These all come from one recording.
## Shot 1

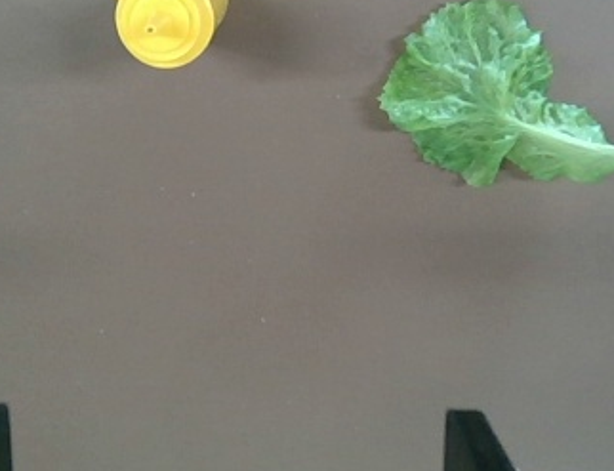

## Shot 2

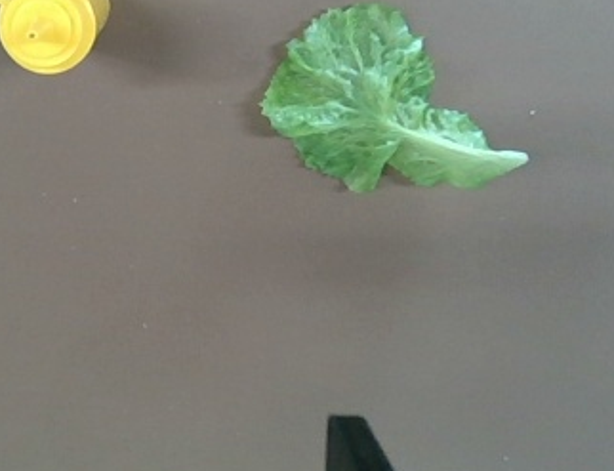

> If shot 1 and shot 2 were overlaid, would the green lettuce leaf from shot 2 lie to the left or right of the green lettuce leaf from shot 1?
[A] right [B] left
B
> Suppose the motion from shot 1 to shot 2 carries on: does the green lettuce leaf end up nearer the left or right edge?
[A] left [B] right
A
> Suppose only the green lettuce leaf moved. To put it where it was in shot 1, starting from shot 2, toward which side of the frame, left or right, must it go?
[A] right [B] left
A
